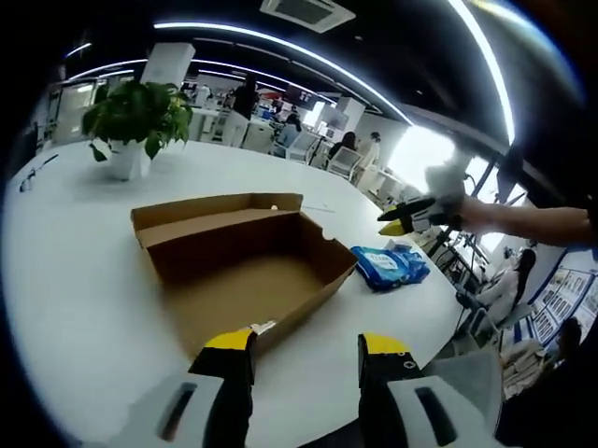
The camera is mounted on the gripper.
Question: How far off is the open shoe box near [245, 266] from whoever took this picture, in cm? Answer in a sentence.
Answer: The camera is separated from the open shoe box near [245, 266] by 33.0 centimetres.

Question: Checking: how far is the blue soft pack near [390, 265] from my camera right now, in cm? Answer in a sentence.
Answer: From where the picture was taken, the blue soft pack near [390, 265] is about 46.4 centimetres away.

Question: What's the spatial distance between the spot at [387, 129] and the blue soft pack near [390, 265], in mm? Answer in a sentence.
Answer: The direct distance between the spot at [387, 129] and the blue soft pack near [390, 265] works out to 5369 millimetres.

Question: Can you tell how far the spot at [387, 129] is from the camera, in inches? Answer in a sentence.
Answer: The spot at [387, 129] sits 172.1 inches from the camera.

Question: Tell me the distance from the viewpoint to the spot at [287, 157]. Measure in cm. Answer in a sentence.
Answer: Relative to the camera, the spot at [287, 157] sits at a depth of 254.0 centimetres.

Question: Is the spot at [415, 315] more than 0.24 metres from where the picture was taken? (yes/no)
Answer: yes

